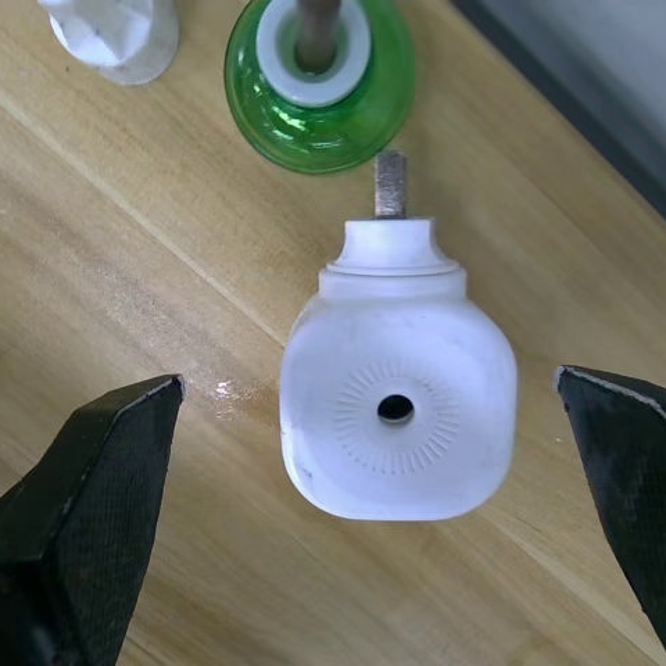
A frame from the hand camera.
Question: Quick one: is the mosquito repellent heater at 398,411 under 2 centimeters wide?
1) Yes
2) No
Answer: 2

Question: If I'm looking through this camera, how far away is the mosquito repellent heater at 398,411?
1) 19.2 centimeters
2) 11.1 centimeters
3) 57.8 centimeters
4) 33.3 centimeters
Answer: 2

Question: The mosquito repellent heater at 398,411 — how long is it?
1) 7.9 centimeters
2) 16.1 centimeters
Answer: 1

